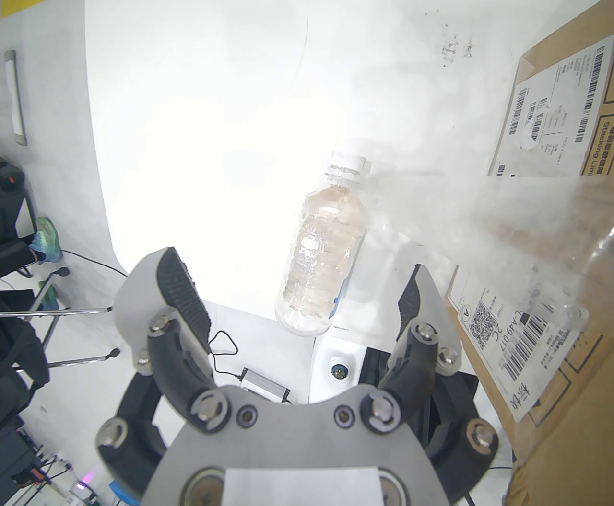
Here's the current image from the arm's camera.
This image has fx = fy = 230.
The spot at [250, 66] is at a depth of 0.214 m.
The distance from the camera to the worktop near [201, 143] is 0.255 m.
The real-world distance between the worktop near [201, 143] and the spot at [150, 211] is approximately 0.126 m.
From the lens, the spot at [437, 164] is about 0.204 m away.
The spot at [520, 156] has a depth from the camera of 0.153 m.
